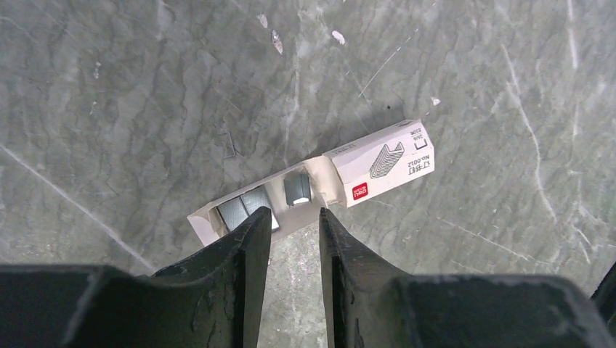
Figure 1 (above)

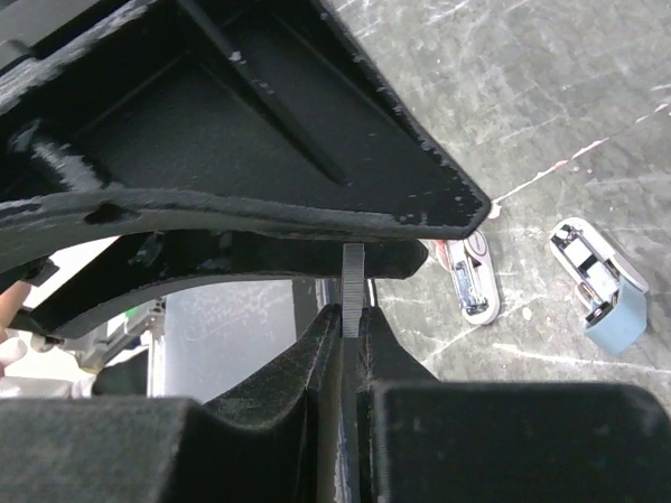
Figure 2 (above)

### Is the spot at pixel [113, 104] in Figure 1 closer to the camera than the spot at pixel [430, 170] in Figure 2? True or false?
False

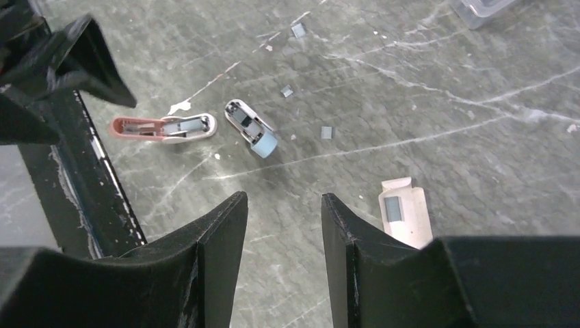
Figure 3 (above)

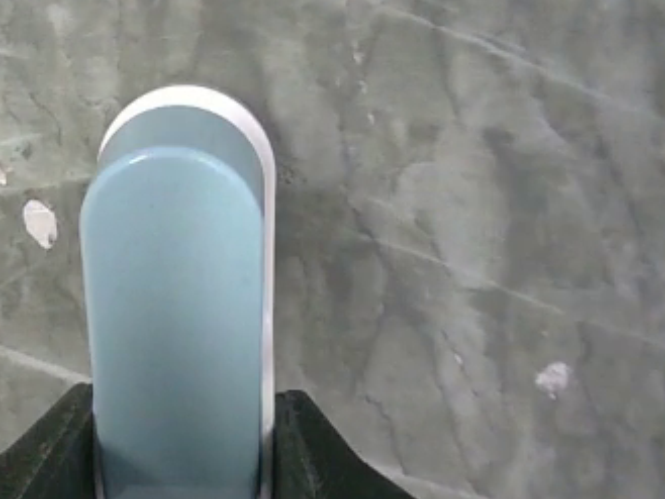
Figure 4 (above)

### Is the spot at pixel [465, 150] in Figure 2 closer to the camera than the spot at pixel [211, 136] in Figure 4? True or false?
False

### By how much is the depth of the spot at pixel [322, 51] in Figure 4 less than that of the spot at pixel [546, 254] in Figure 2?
16.0 cm

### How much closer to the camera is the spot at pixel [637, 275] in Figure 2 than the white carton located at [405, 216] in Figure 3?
4.7 cm

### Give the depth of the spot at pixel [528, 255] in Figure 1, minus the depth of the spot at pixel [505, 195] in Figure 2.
-10.9 cm

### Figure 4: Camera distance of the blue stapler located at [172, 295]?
10.3 cm

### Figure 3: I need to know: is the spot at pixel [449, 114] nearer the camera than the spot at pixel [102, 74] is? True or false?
False

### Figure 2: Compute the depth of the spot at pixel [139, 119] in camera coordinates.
10.6 cm

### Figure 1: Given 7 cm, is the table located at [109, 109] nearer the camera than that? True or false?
False

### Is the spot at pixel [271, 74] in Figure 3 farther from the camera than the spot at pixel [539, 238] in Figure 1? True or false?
True

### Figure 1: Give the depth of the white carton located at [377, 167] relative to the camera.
15.7 cm

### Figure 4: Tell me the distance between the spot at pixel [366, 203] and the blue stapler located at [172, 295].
5.4 cm

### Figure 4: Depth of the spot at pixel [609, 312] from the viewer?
15.9 cm

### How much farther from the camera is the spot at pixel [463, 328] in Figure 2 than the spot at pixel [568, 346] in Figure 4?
18.2 cm

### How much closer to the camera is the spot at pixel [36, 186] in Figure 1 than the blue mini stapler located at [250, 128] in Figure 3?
17.9 cm

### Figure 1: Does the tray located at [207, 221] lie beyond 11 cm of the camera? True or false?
True

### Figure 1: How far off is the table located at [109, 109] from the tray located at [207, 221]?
7.1 cm

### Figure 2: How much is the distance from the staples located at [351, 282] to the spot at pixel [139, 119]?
6.7 cm

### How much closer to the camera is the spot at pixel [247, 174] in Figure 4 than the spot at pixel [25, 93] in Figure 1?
3.8 cm

